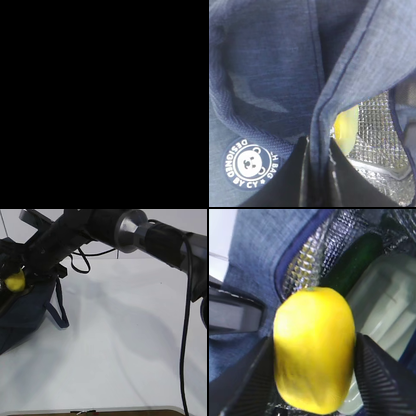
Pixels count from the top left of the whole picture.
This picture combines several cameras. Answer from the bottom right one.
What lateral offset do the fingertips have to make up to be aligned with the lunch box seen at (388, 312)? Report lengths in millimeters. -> right by 60
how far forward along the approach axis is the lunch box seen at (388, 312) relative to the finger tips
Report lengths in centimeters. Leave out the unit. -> 4.8
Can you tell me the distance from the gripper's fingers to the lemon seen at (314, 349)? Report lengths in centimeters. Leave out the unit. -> 2.1
